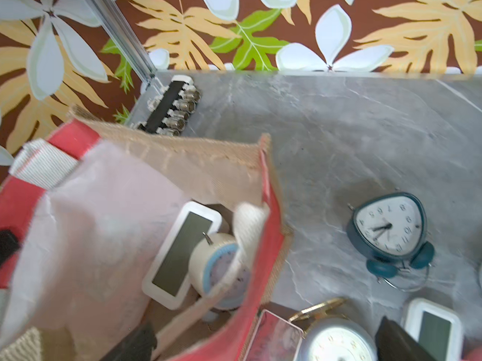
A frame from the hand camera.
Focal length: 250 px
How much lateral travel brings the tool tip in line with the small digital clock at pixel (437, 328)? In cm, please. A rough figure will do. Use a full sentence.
Seen from the wrist camera, the small digital clock at pixel (437, 328) is offset from the fingertips by 20 cm to the right.
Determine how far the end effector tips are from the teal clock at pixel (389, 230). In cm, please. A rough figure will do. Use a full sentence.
The gap from the gripper tips to the teal clock at pixel (389, 230) is around 27 cm.
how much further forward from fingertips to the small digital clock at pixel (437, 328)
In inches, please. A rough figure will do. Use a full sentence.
For the fingertips to be even with the small digital clock at pixel (437, 328), the arm must advance 5 in.
